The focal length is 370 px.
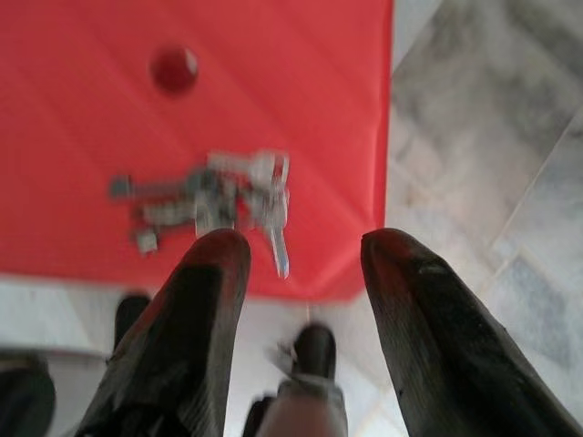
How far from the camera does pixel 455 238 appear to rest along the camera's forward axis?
0.636 metres

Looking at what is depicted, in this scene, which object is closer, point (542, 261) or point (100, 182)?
point (100, 182)

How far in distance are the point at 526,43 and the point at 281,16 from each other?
2.084 feet

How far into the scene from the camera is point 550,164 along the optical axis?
63.3 cm

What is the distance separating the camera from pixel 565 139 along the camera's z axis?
24.93 inches

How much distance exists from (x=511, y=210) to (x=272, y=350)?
48.4 cm

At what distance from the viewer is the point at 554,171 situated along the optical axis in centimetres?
63.2

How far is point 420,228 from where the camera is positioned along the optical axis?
640 mm

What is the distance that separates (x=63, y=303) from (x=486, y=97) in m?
0.857

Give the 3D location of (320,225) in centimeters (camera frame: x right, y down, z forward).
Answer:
(1.7, 0.6, 20.5)

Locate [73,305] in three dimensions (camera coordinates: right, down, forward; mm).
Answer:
(-401, 168, 674)

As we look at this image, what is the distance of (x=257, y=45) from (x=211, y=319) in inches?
7.46

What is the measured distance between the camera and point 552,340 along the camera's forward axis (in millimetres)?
621

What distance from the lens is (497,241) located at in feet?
2.075

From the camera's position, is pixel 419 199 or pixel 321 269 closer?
pixel 321 269

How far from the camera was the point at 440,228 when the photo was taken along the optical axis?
0.638 m

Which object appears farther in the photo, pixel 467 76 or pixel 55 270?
pixel 467 76

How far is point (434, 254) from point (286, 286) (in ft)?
0.443

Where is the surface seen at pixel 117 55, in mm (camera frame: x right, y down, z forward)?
(-102, -94, 216)

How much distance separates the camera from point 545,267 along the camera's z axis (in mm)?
626

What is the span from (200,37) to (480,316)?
21.2 centimetres
